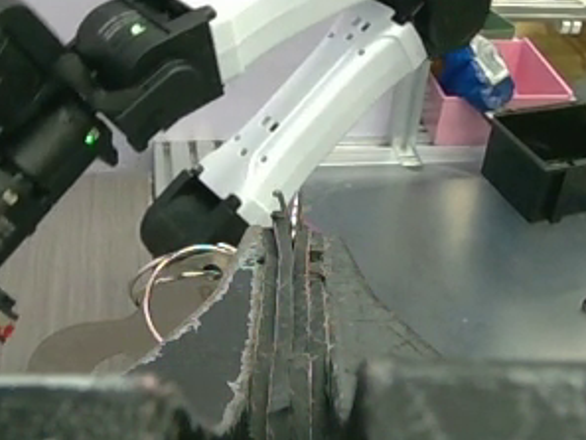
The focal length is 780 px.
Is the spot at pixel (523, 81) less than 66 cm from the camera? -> no
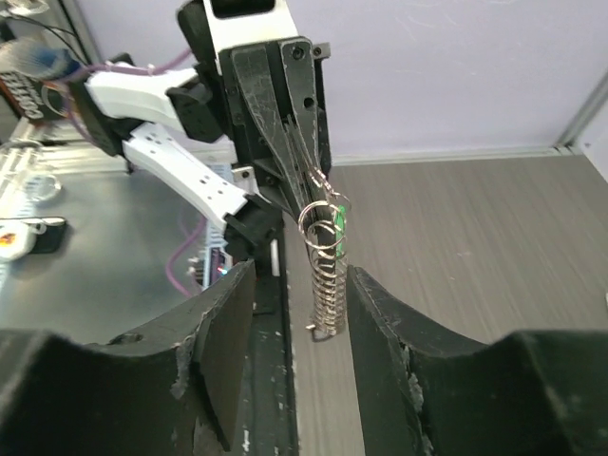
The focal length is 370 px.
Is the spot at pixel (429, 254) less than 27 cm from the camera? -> no
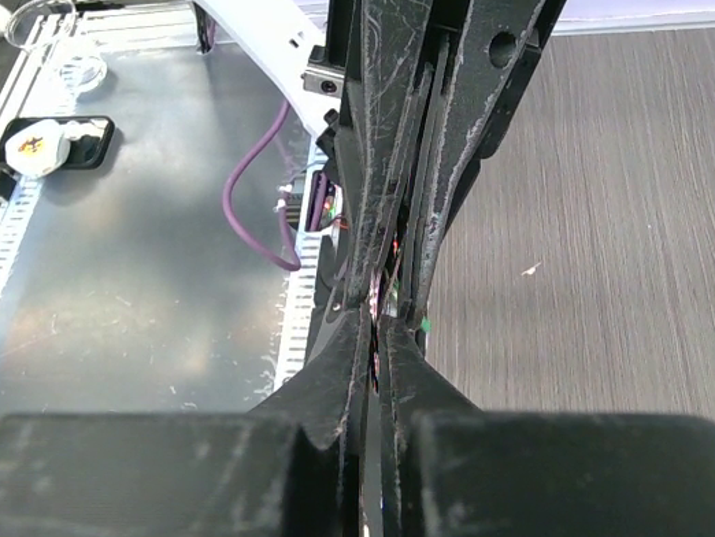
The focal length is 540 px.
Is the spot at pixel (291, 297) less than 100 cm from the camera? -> yes
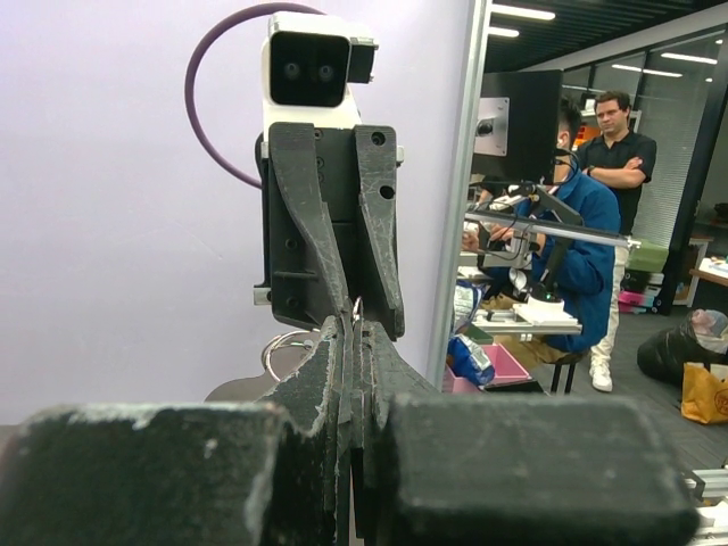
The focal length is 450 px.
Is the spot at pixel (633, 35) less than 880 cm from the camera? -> yes
